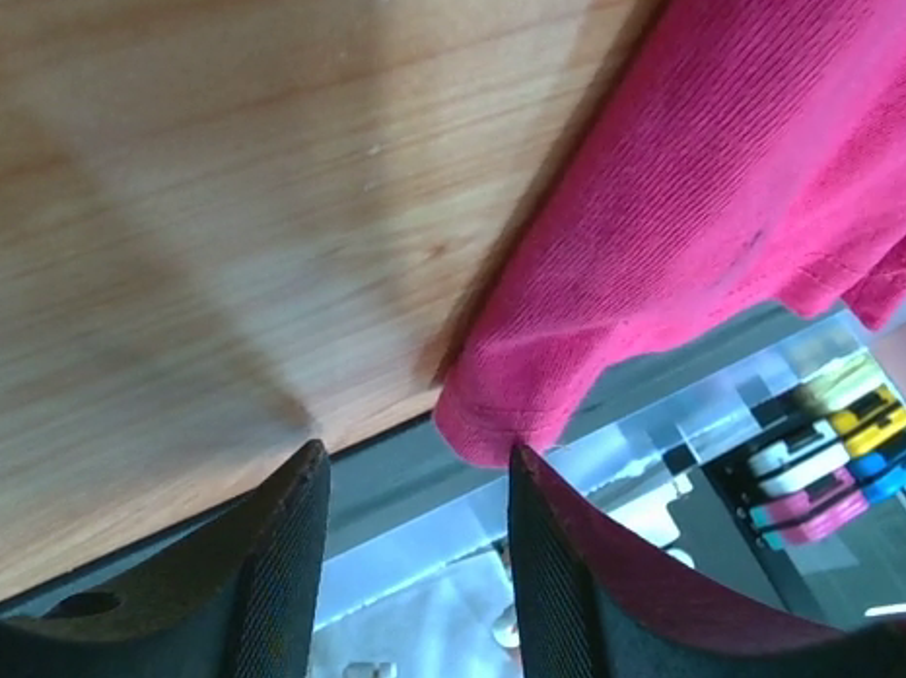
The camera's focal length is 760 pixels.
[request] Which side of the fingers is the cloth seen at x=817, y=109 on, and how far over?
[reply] right by 42 mm
